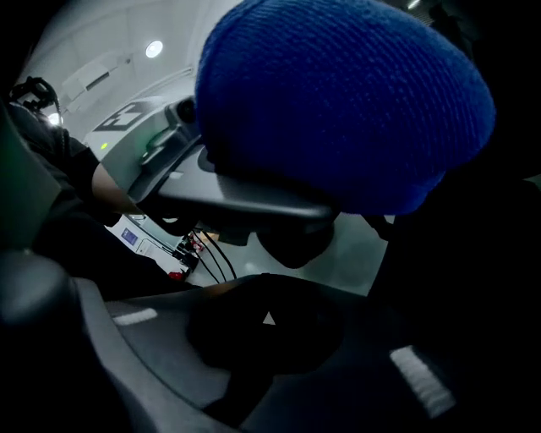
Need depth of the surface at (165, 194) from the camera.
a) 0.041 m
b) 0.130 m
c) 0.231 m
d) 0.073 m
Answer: d
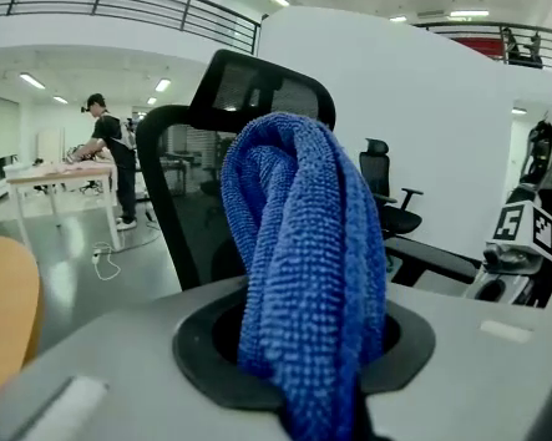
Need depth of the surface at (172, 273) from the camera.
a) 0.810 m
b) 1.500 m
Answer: b
